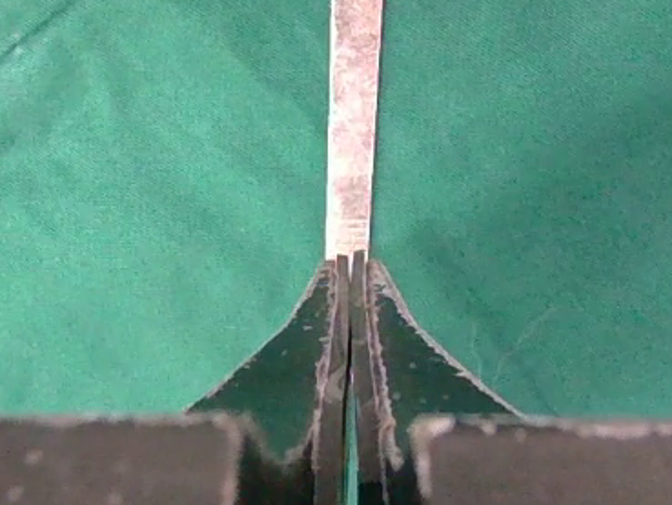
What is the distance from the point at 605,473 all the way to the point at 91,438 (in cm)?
2.2

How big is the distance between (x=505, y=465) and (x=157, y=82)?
0.516ft

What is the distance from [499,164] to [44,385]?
122 mm

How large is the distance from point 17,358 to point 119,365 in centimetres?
2.5

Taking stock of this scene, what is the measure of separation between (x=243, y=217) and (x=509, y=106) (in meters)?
0.066

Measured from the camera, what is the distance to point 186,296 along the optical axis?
19.0 cm

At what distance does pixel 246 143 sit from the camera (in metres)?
0.179

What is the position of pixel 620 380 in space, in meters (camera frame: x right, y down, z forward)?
(0.070, 0.031, 0.194)

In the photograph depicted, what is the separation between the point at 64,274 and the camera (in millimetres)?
189

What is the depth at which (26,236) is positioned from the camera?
18.7cm

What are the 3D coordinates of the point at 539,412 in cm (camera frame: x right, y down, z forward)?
(5.1, 3.9, 19.7)

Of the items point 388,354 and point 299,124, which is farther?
point 299,124

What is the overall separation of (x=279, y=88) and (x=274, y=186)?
2.3cm

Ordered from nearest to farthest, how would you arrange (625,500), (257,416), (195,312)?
(625,500) → (257,416) → (195,312)

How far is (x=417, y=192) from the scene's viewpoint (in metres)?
0.182

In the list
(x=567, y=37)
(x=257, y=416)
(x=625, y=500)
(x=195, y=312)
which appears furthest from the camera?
(x=195, y=312)

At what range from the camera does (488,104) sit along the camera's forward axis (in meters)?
0.176

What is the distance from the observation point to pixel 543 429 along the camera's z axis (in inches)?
1.35

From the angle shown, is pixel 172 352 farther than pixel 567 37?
Yes

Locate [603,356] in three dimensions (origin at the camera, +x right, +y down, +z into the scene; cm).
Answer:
(6.5, 2.5, 19.2)

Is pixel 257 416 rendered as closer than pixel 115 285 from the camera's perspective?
Yes

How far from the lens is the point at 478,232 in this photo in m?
0.184

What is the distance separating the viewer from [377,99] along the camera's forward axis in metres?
0.176
